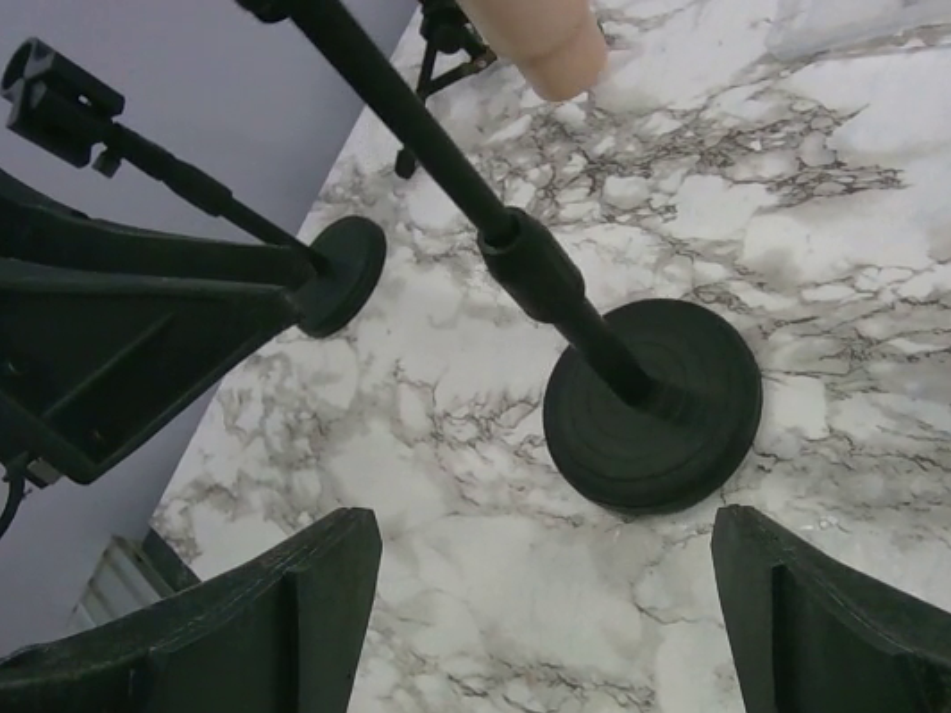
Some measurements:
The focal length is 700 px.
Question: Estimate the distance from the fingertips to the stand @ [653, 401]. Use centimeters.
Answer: Looks like 19.9 centimeters.

